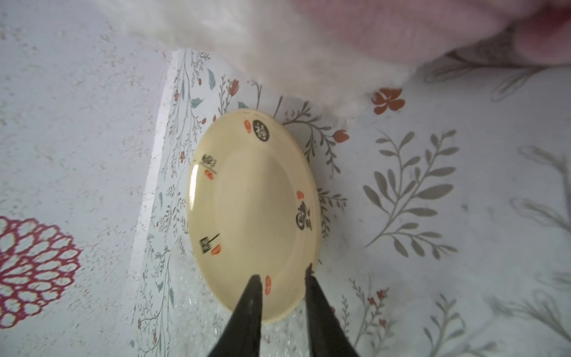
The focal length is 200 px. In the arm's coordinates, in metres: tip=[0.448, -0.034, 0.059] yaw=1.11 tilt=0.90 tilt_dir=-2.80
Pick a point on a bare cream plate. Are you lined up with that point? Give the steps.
Bare cream plate: at (253, 201)
Where the gripper would land if lowered straight down: (331, 266)
Gap right in the picture ≈ -0.064 m
Gap up in the picture ≈ 0.037 m
Picture right, in the arm's axes = (cos(yaw), sin(yaw)) = (cos(1.11), sin(1.11)) = (0.445, 0.896)
Picture up, in the arm's axes = (-sin(yaw), cos(yaw)) = (-0.896, 0.445)
Move = gap right × picture right + gap up × picture up = -0.064 × (0.445, 0.896) + 0.037 × (-0.896, 0.445) = (-0.062, -0.041) m
Target = tip + move = (0.448, -0.034) + (-0.062, -0.041) = (0.386, -0.075) m
Distance to move = √((-0.062)² + (-0.041)²) = 0.074 m
Lined up (within 0.02 m)? 0.074 ≥ 0.02, so no
